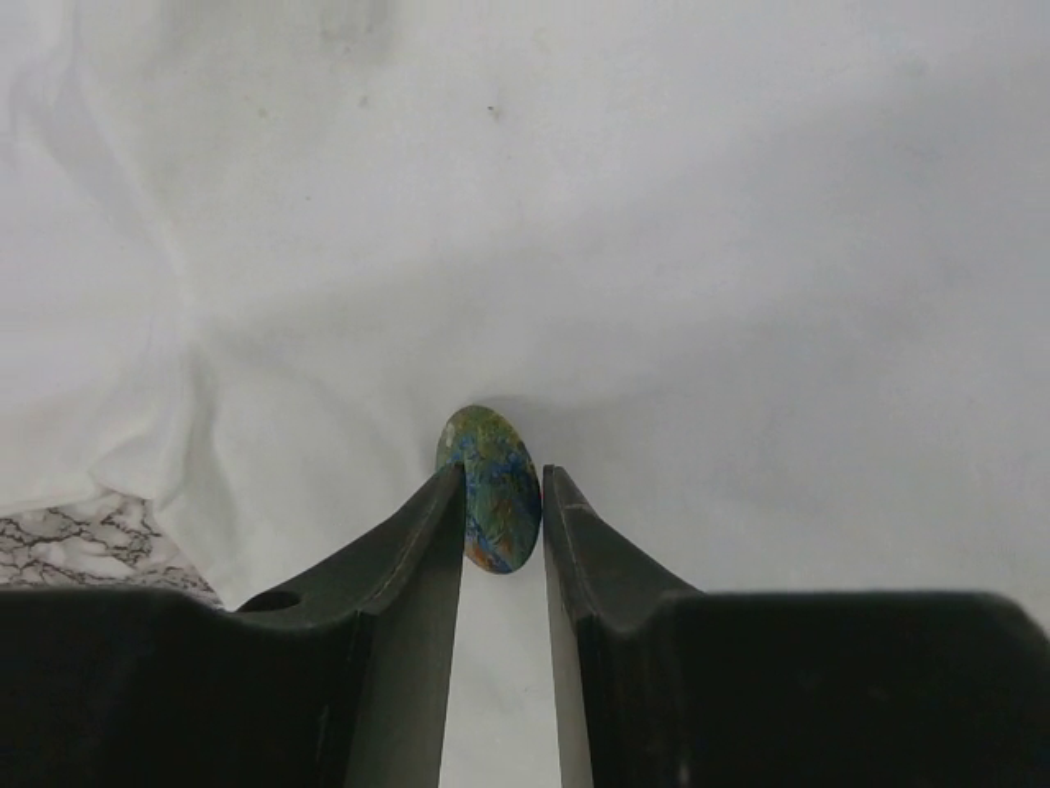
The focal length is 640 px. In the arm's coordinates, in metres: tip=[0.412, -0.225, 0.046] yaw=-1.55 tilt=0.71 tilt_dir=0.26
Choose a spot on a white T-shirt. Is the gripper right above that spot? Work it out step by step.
White T-shirt: pixel (727, 245)
Where the gripper would land: (508, 474)
Error right in the picture ≈ 0.050 m
Error up in the picture ≈ 0.054 m
Picture right, in the arm's axes = (cos(yaw), sin(yaw)) = (cos(-1.55), sin(-1.55)) = (0.021, -1.000)
Picture up, in the arm's axes = (-sin(yaw), cos(yaw)) = (1.000, 0.021)
Move = error right × picture right + error up × picture up = 0.050 × (0.021, -1.000) + 0.054 × (1.000, 0.021) = (0.055, -0.049) m
Goal = tip + move = (0.412, -0.225) + (0.055, -0.049) = (0.467, -0.274) m
Distance to move = √(0.055² + (-0.049)²) = 0.074 m
Lined up (within 0.02 m)? 0.074 ≥ 0.02, so no
